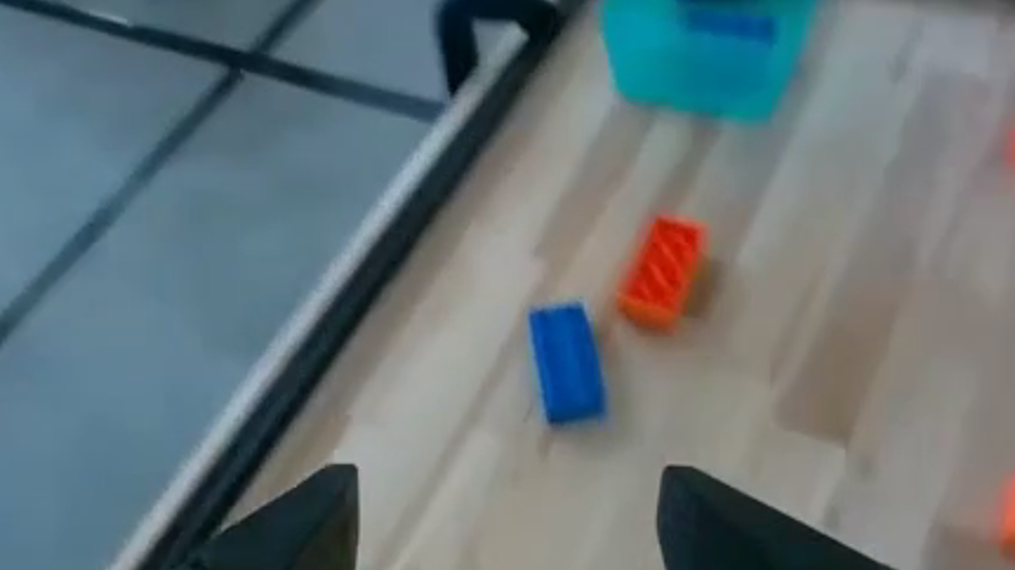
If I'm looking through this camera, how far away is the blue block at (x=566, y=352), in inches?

16.1 inches

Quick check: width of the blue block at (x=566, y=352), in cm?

3.1 centimeters

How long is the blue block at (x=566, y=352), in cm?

6.4 centimeters

